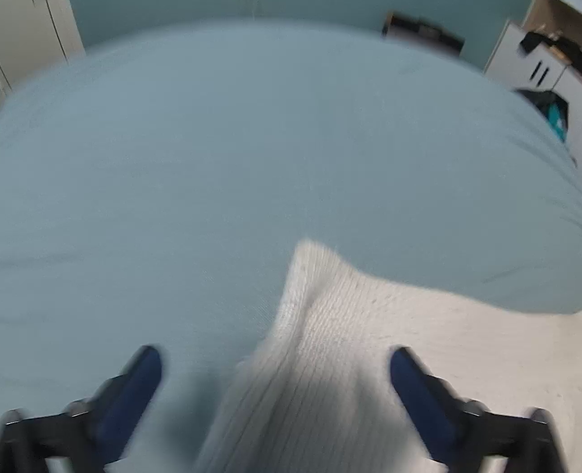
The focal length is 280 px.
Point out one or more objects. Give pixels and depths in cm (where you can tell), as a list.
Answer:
- light blue bed sheet [181, 179]: 22.6 cm
- white ribbed knit garment [384, 352]: 17.1 cm
- white door [19, 17]

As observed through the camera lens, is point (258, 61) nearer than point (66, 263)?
No

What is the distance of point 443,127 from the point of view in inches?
12.66

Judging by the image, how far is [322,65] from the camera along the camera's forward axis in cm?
36.3

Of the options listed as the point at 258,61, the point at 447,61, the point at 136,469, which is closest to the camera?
the point at 136,469

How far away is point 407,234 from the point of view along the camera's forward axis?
8.63 inches

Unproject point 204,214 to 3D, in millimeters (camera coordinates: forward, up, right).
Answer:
(209, 18, -67)

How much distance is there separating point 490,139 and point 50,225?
588 mm

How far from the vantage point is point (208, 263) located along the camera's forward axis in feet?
0.618

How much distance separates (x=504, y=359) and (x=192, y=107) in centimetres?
41.1

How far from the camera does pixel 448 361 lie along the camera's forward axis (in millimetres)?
170

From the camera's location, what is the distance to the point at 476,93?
0.417 metres

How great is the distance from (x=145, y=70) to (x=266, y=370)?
0.450m

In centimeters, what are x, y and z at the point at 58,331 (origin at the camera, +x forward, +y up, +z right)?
(15.2, -7.0, -18.3)

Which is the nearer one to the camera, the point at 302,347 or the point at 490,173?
the point at 302,347

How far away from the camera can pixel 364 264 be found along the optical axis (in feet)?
0.663

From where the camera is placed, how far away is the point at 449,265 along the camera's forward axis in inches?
8.30

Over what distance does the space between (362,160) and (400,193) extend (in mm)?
49
